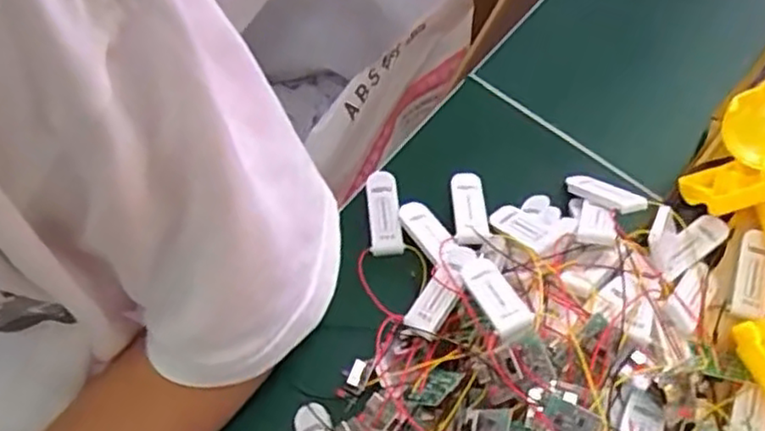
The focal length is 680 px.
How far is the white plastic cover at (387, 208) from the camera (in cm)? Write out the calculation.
Edge pixels: (381, 171), (387, 255)
Actual size: about 5.7 cm
Size in pixels = sqrt((387 - 381)^2 + (255 - 171)^2) = 84 px
Depth = focal length * actual size / size in pixels = 680 * 5.7 / 84 = 46.1 cm
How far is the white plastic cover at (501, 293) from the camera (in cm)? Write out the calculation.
Edge pixels: (467, 262), (521, 332)
Actual size: about 4.9 cm
Size in pixels = sqrt((521 - 467)^2 + (332 - 262)^2) = 88 px
Depth = focal length * actual size / size in pixels = 680 * 4.9 / 88 = 37.9 cm
